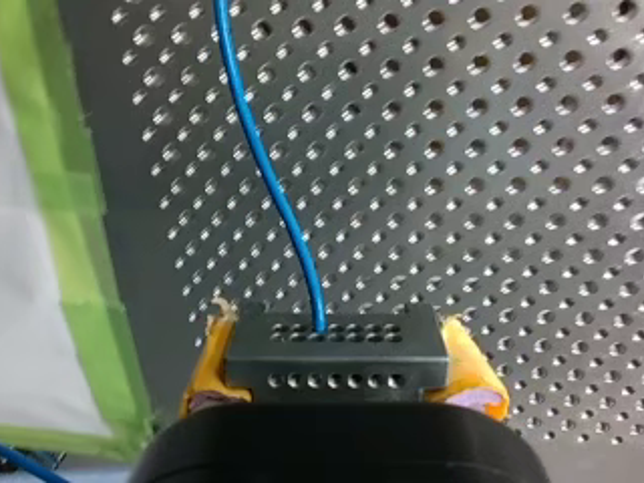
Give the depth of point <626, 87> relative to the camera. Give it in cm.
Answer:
In this image, the depth of point <626, 87> is roughly 27.4 cm.
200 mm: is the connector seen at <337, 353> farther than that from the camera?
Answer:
nope
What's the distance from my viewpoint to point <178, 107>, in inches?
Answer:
From the viewpoint of this photo, point <178, 107> is 12.4 in away.
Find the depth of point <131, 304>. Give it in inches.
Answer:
The estimated depth of point <131, 304> from the camera is 15.2 in.
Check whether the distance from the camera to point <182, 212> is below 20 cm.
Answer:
nope
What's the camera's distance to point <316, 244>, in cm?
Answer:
The range from the camera to point <316, 244> is 34.0 cm.
